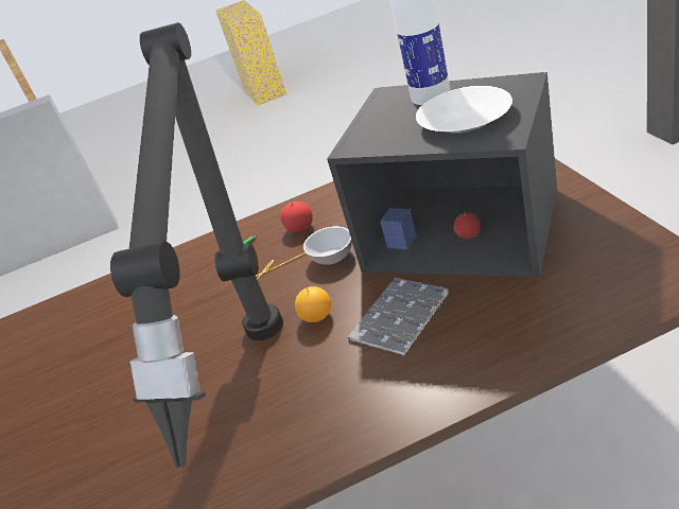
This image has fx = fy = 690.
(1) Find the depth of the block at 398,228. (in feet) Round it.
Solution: 5
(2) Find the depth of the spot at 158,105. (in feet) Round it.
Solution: 4
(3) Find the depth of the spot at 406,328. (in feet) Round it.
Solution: 4
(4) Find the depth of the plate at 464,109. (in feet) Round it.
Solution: 5
